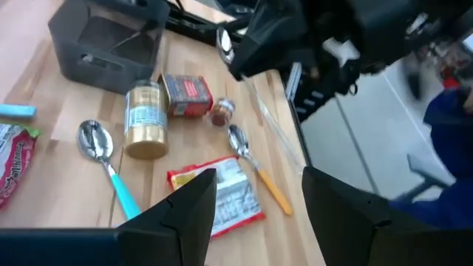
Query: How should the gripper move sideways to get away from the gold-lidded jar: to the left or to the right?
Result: right
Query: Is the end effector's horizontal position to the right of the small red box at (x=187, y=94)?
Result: yep
